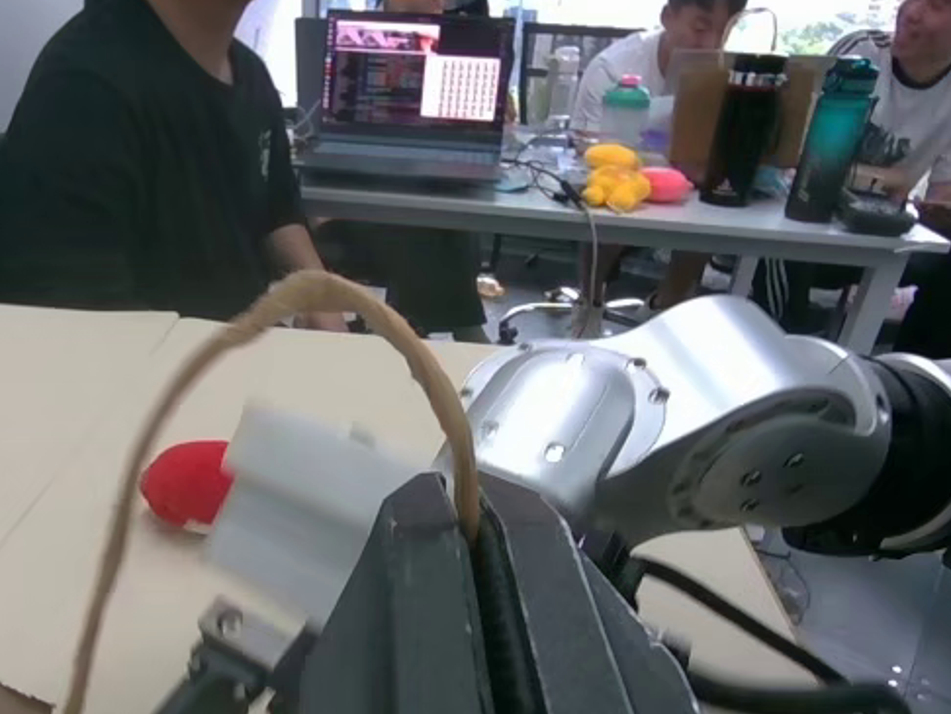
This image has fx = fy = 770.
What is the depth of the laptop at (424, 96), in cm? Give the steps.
Real span ≈ 31.8 cm
Endpoints: (323, 89), (504, 103)
Span in the image = √((504 − 323)² + (103 − 89)²) = 182 px
Depth = focal length × real span / span in the image = 770 × 31.8 / 182 = 134.5 cm
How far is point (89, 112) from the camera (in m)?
0.858
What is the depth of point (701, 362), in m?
0.210
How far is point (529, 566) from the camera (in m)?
0.071
